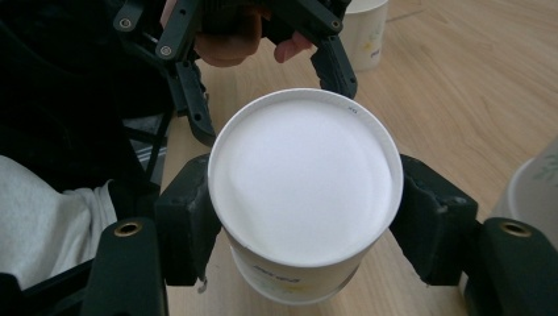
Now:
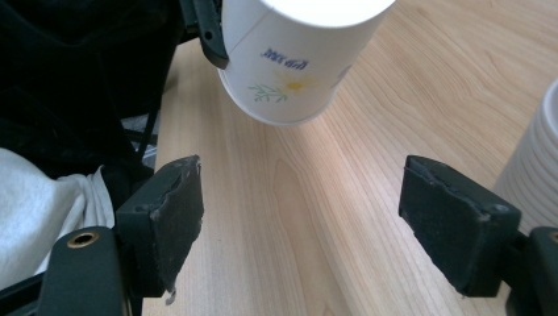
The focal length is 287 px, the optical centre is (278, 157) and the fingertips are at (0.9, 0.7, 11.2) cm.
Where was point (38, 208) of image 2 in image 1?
[42, 223]
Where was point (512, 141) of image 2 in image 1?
[496, 191]
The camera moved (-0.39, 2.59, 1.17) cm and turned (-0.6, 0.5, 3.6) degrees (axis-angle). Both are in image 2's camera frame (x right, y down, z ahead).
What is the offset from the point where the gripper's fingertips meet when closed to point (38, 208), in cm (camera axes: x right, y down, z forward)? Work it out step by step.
Same point in image 1: (42, 223)
Lens distortion: small
Corrected for the turn = (42, 223) rotated by (0.6, -0.5, -3.6) degrees = (43, 235)
Parallax in y = 235 - 208 = 27 px
Pixels from centre = 235 - 157 = 78 px
Depth = (focal length * move down - pixels from centre * move ahead) / parallax = (287 * 2.59 - 78 * 1.17) / 27 = (743.33 - 91.26) / 27 = 652.07 / 27 = 24.2 cm
Right of the camera = (x - centre x) * depth / focal length = (38 - 278) * 24.2 / 287 = -20.2 cm
Down from the camera = (y - centre y) * depth / focal length = (208 - 157) * 24.2 / 287 = 4.3 cm
Offset = (right, down, depth) - fingertips = (-20.2, 4.3, 24.2) - (0.9, 0.7, 11.2) = (-21.1, 3.6, 13.0) cm
Between the fingers? no
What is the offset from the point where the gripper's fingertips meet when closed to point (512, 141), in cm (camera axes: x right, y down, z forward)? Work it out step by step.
Same point in image 1: (496, 191)
Lens distortion: small
Corrected for the turn = (496, 191) rotated by (0.6, -0.5, -3.6) degrees = (493, 174)
Parallax in y = 174 - 141 = 33 px
Pixels from centre = 174 - 157 = 17 px
Depth = (focal length * move down - pixels from centre * move ahead) / parallax = (287 * 2.59 - 17 * 1.17) / 33 = (743.33 - 19.89) / 33 = 723.44 / 33 = 21.9 cm
Right of the camera ≈ 18.1 cm
Down from the camera ≈ -1.3 cm
Offset = (right, down, depth) - fingertips = (18.1, -1.3, 21.9) - (0.9, 0.7, 11.2) = (17.2, -2.0, 10.7) cm
Between the fingers? no
